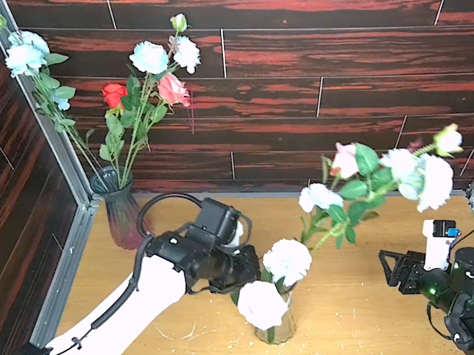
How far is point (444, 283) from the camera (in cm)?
69.6
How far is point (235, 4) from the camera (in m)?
0.826
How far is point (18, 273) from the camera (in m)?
0.939
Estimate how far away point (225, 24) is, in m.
0.851
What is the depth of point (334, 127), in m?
1.059
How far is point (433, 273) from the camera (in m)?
0.719
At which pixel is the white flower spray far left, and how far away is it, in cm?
(27, 53), 80.7 cm
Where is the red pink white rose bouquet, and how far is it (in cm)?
(154, 85), 85.9 cm
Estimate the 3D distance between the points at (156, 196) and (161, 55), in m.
0.301
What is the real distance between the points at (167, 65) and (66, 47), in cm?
25.6
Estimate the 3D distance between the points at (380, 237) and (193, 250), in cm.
70.3
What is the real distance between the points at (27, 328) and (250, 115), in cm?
74.6
